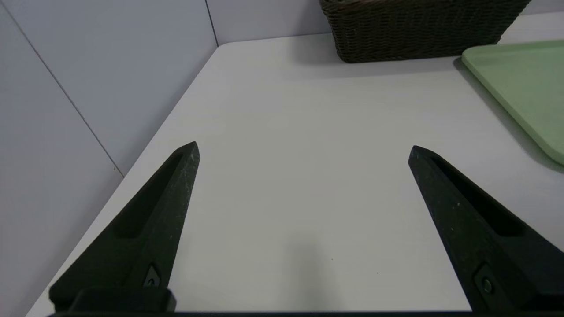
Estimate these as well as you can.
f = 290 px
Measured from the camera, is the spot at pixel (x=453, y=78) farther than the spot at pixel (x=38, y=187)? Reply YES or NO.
YES
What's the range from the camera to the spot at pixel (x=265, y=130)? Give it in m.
0.352 m
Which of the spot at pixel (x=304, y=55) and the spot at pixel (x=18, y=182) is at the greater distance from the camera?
The spot at pixel (x=304, y=55)
